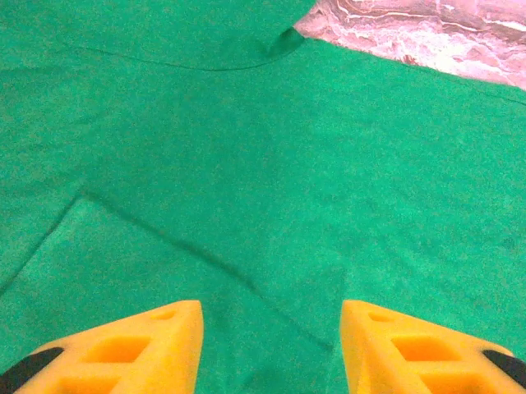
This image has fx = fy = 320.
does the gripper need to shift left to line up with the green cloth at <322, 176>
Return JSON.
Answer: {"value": false}
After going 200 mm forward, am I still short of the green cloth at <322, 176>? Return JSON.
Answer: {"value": false}
